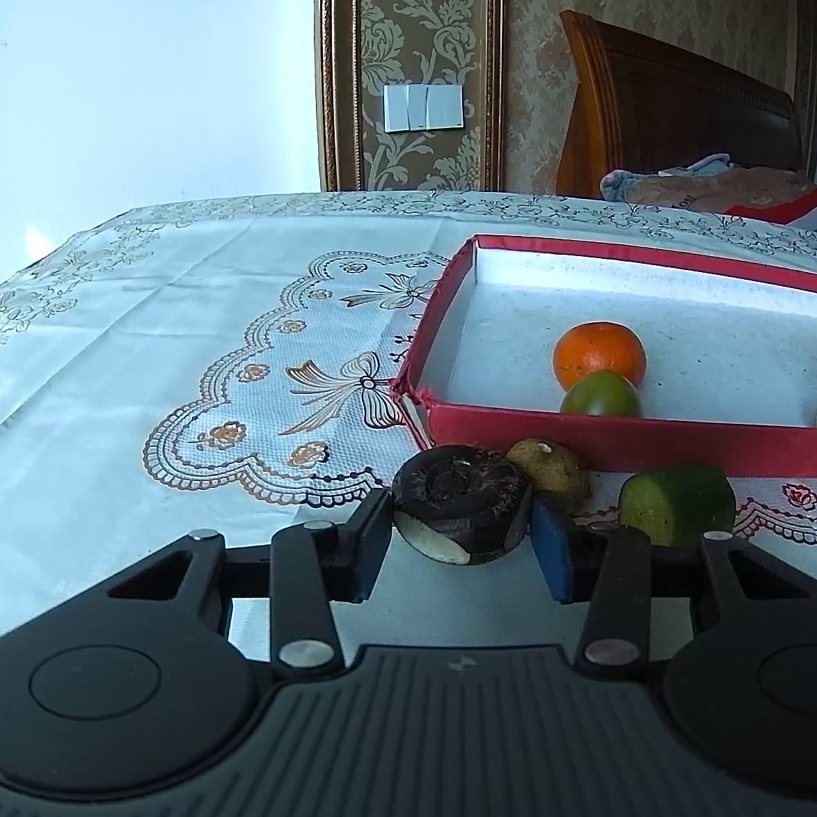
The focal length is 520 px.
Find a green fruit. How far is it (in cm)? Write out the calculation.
Pixel: (603, 391)
Endpoints: (568, 391), (638, 394)
Size in pixels = sqrt((638 - 568)**2 + (394 - 391)**2) = 70 px
True size ~ 2.9 cm
Distance from the camera = focal length * true size / size in pixels = 520 * 2.9 / 70 = 21.5 cm
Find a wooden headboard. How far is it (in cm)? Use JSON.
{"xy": [653, 105], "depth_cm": 123.0}
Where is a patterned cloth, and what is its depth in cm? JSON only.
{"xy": [197, 362], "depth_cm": 27.2}
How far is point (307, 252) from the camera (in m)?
0.427
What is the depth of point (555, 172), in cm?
125.1
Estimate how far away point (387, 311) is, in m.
0.331
